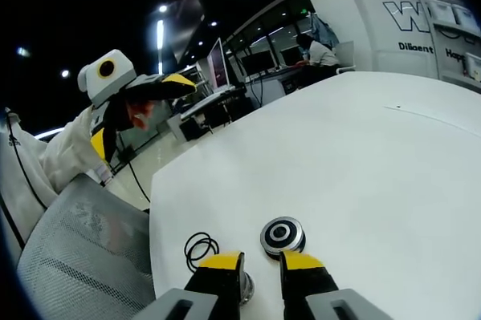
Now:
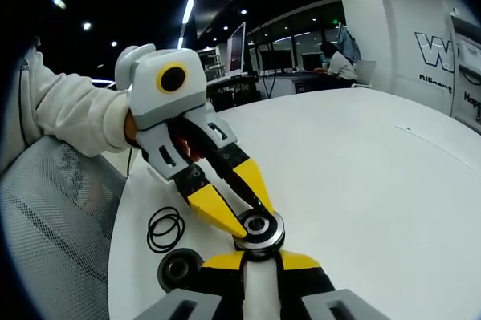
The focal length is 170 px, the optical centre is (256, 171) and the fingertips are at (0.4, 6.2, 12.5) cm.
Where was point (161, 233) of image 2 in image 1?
[198, 257]
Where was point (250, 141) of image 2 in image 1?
[252, 154]
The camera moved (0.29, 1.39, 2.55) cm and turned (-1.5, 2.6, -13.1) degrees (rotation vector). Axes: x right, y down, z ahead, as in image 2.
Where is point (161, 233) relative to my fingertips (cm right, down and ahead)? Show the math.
Same point in image 1: (198, 257)
Lens distortion: too large to triangulate
Depth ≈ 15.1 cm
Right of the camera ≈ -10.0 cm
Down from the camera ≈ 6.5 cm
Offset = (right, down, depth) − fingertips = (-10.0, 6.5, 15.1) − (0.4, 6.2, 12.5) = (-10.4, 0.3, 2.6) cm
Between the fingers? no
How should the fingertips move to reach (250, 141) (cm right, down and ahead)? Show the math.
Same point in image 1: (252, 154)
Lens distortion: small
With the camera's turn undone = (252, 154) rotated by (1.5, -2.6, 13.1) degrees = (249, 148)
Disparity in y = 148 − 141 = 7 px, too small to triangulate
Depth ≈ 30.4 cm
Right of the camera = (x − centre x) × depth / focal length = (250 − 256) × 30.4 / 170 = -1.1 cm
Down from the camera = (y − centre y) × depth / focal length = (141 − 171) × 30.4 / 170 = -5.4 cm
Offset = (right, down, depth) − fingertips = (-1.1, -5.4, 30.4) − (0.4, 6.2, 12.5) = (-1.5, -11.6, 17.9) cm
Between the fingers? no
